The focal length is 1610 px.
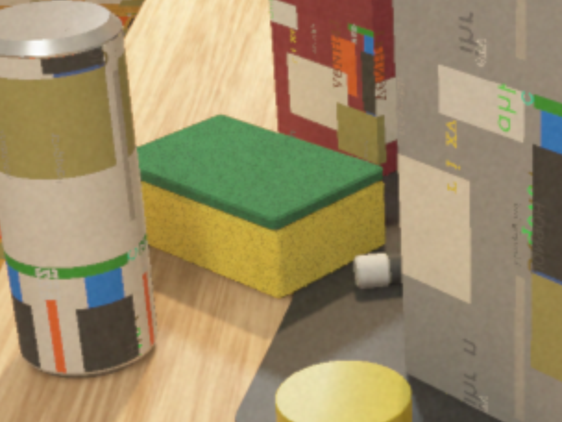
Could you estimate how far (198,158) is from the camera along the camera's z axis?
708 mm

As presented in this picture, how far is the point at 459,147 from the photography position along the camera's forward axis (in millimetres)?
540

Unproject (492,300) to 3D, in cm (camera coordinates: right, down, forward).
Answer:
(7.3, 3.1, 55.1)

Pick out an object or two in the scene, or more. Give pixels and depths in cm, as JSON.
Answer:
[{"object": "can", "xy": [67, 186], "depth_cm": 58.2}, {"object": "sponge", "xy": [259, 204], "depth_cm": 66.0}]

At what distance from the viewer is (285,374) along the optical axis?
60.9 centimetres

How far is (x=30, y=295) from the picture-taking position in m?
0.605

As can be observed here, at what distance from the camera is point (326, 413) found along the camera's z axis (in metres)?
0.530

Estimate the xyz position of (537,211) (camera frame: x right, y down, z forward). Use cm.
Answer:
(8.3, 0.0, 52.0)

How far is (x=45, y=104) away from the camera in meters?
0.568

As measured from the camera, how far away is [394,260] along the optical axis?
2.174 ft

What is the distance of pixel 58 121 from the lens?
571 mm
